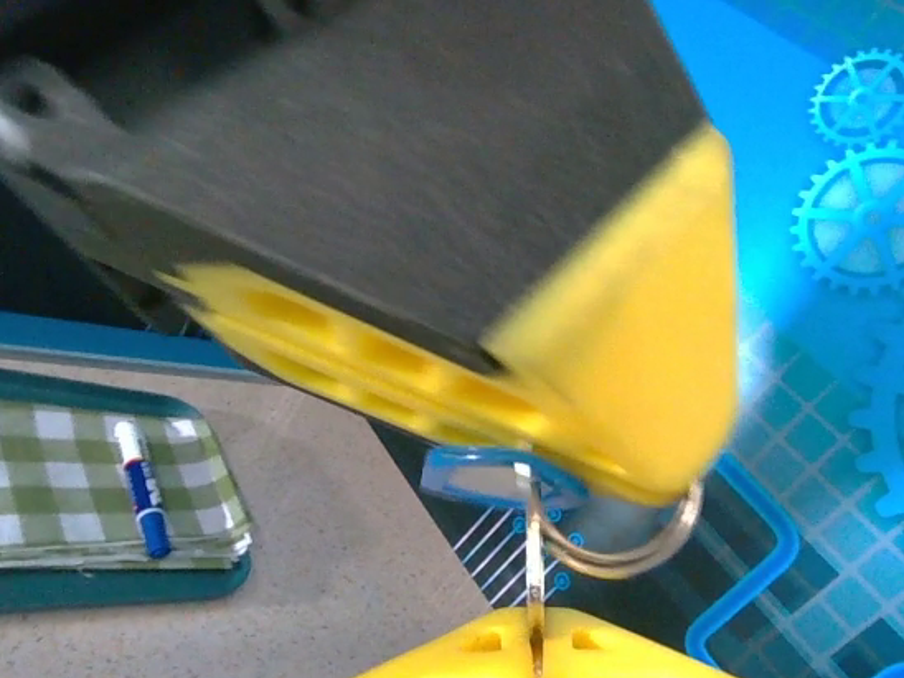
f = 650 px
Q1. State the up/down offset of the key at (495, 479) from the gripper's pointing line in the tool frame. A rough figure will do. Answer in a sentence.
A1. Offset is 0.02 m up.

